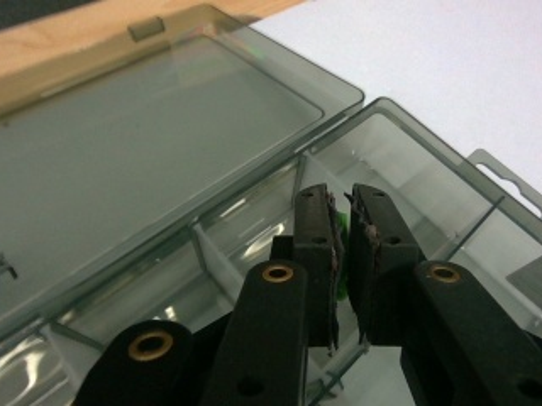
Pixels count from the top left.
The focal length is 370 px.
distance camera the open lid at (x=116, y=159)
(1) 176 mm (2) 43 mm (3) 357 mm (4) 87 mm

1

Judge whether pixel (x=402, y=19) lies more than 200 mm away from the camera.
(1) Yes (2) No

1

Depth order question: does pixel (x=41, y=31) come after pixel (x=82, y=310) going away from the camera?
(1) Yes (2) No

1

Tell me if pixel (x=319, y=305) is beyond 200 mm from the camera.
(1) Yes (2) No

2

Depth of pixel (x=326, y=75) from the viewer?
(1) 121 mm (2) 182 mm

2

